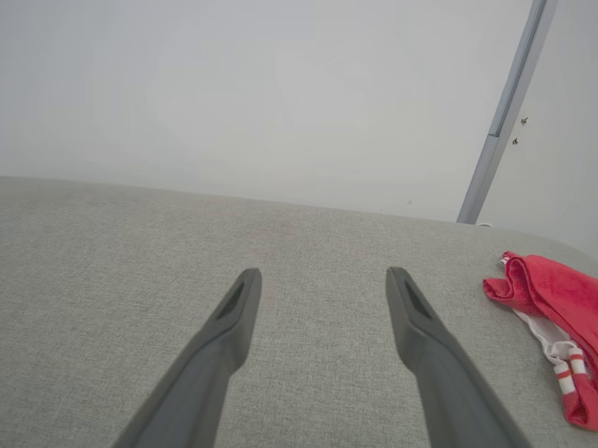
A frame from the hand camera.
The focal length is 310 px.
**Question:** How far from the surface at x=326, y=65 is the surface at x=302, y=295 in mm?
**Answer:** About 412 millimetres.

**Question:** What is the distance between the camera and the surface at x=326, y=65 in mm?
**Answer:** It's about 513 millimetres away.

**Question:** What's the distance to the surface at x=536, y=38 from the camera position in mm?
**Answer:** Around 484 millimetres.

**Question:** Tell me if the surface at x=89, y=30 is beyond 800 millimetres from the camera. Yes or no?
**Answer:** No

**Question:** Is the surface at x=367, y=363 more distant from the camera than 90 millimetres? Yes or no?
**Answer:** Yes

**Question:** Which of the two, the surface at x=302, y=295 or the surface at x=298, y=175, is further from the camera?
**Answer:** The surface at x=298, y=175 is more distant.

